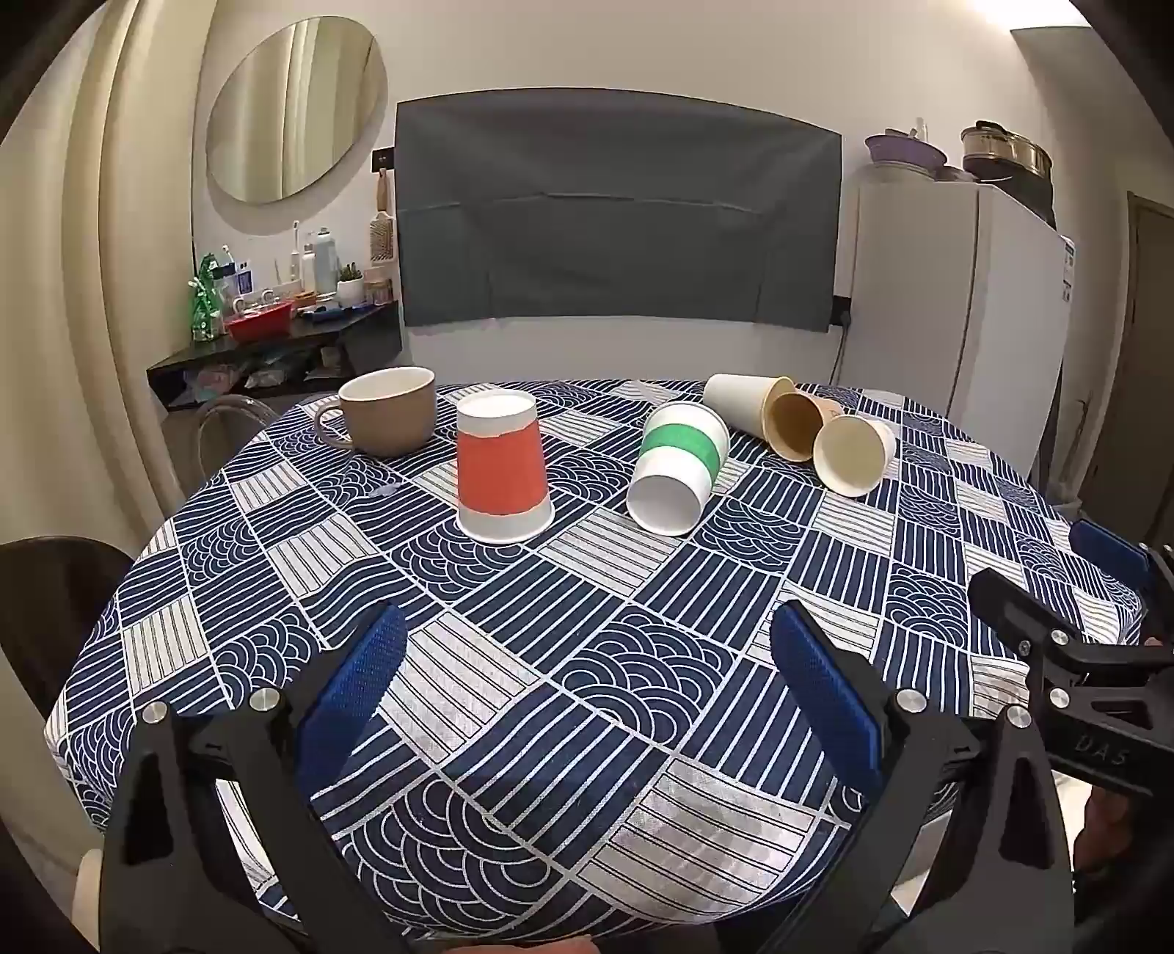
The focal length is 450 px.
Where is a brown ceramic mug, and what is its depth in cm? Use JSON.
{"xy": [389, 419], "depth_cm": 38.6}
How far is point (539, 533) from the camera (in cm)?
31.8
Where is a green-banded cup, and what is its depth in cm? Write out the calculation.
Location: (679, 467)
Edges: (637, 458), (716, 478)
Apparent size = sqrt((716 - 637)^2 + (478 - 458)^2) = 81 px
Real size ≈ 5.8 cm
Distance from the camera = focal length * real size / apparent size = 450 * 5.8 / 81 = 32.2 cm
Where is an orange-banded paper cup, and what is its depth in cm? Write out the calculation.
Location: (503, 470)
Edges: (503, 389), (505, 544)
Apparent size = sqrt((505 - 503)^2 + (544 - 389)^2) = 155 px
Real size ≈ 10.6 cm
Distance from the camera = focal length * real size / apparent size = 450 * 10.6 / 155 = 30.8 cm
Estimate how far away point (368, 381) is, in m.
0.428
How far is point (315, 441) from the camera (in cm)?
44.8
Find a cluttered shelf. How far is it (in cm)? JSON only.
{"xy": [279, 331], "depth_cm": 79.9}
